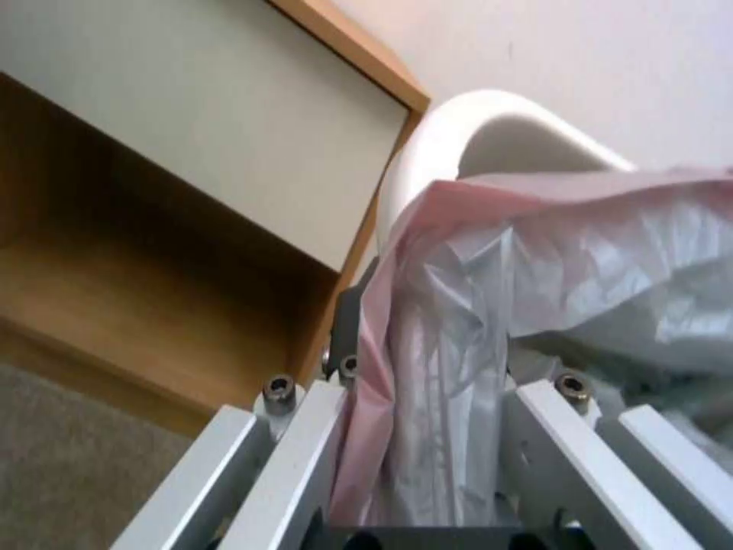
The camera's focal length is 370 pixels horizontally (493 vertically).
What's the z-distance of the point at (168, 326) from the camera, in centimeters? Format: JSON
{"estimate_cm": 51.7}

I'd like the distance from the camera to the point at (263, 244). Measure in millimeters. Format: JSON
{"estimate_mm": 701}

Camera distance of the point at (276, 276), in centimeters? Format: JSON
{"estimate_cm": 71.6}

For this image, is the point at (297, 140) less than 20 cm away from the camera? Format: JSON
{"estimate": false}

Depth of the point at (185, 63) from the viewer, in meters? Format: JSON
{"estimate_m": 0.317}

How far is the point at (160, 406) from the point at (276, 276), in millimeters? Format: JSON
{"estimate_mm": 284}

